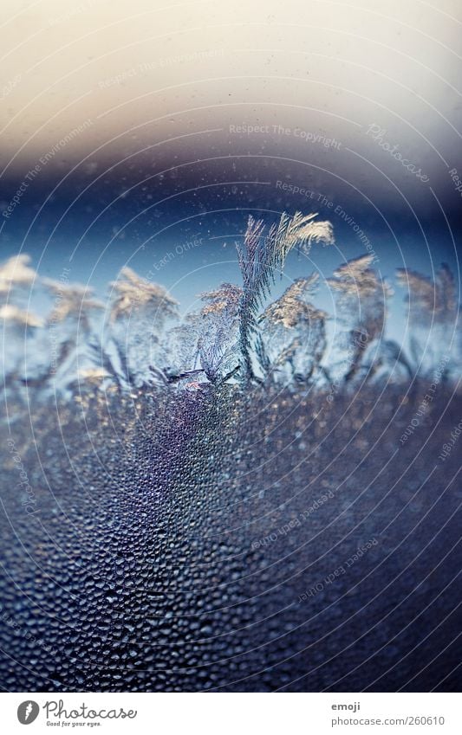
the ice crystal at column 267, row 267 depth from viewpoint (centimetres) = 7.8
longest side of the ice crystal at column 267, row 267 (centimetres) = 1.9
